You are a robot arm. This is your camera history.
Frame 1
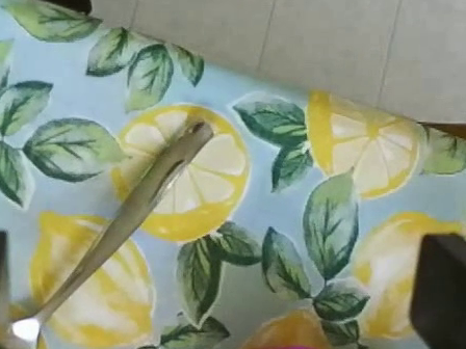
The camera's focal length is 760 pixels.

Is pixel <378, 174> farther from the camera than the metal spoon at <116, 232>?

Yep.

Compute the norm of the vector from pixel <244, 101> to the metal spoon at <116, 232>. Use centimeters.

~10.4 centimeters.

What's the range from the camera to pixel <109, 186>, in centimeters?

~40.1 centimeters.

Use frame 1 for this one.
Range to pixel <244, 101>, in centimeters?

~43.5 centimeters.

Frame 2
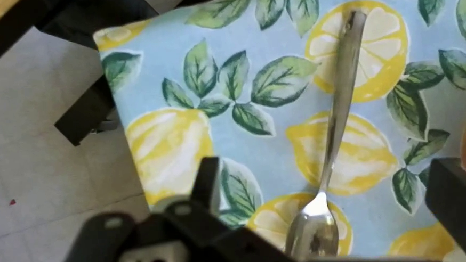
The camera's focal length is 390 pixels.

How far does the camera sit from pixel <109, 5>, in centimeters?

~48.5 centimeters.

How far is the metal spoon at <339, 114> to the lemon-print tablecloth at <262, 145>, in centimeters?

~6.2 centimeters.

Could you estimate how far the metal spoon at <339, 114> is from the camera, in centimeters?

~28.6 centimeters.

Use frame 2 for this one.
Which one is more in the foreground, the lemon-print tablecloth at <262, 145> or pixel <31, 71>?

The lemon-print tablecloth at <262, 145>.

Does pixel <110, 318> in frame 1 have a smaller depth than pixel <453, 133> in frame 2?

Nope.

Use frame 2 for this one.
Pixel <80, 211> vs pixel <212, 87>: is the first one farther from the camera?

Yep.

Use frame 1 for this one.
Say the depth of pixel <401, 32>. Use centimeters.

~140.8 centimeters.

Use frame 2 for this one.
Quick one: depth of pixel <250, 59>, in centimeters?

~28.9 centimeters.

